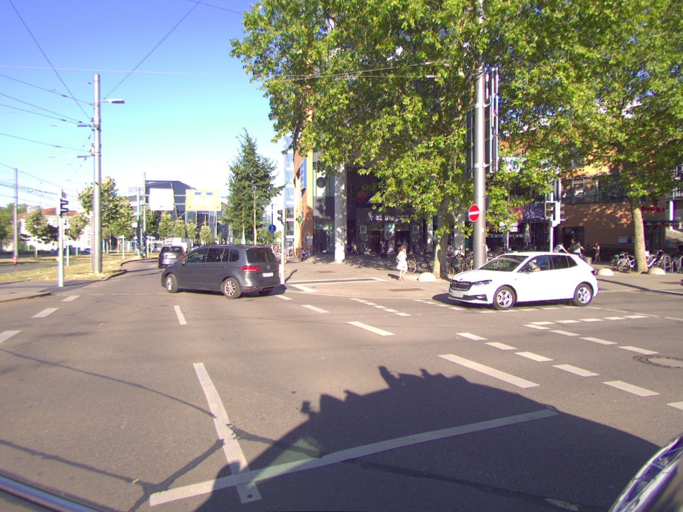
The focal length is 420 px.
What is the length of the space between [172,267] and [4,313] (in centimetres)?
559

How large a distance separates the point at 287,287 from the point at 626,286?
12.9 m

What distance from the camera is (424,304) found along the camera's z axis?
1133 cm

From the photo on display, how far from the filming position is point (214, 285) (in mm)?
13070

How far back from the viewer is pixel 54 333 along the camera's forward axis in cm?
675

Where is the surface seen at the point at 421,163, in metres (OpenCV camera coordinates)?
(3.17, -3.56, 16.99)

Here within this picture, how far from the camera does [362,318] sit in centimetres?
893

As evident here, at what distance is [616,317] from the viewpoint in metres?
9.44

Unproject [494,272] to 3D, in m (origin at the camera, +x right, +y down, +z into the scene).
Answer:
(3.88, 0.40, 11.00)

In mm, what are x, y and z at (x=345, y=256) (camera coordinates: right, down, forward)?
(338, 4, 37871)

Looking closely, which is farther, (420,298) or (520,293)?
(420,298)

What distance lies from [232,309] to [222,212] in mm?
37130

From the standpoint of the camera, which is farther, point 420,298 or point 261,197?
point 261,197

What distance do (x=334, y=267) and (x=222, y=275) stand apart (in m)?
13.6

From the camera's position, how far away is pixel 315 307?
33.9 feet

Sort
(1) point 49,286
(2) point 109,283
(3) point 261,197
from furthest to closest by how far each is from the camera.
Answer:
(3) point 261,197 → (2) point 109,283 → (1) point 49,286

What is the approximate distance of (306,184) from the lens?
4435 centimetres

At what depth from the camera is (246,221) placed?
36.5m

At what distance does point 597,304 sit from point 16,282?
18.8 m

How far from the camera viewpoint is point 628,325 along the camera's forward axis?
331 inches

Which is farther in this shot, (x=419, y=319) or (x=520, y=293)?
(x=520, y=293)

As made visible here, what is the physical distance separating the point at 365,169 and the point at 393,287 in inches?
253

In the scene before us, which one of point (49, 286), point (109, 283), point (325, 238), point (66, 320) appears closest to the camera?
point (66, 320)
